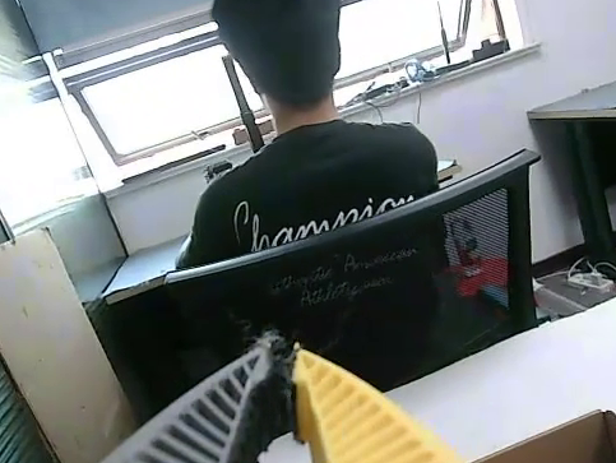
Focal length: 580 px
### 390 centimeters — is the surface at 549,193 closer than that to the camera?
Yep.

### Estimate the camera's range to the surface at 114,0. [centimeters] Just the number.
206.0

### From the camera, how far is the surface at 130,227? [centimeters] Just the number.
219.0

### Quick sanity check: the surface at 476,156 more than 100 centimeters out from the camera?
Yep.

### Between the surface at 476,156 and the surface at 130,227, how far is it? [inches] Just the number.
54.9

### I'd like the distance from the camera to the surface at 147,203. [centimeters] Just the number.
218.6

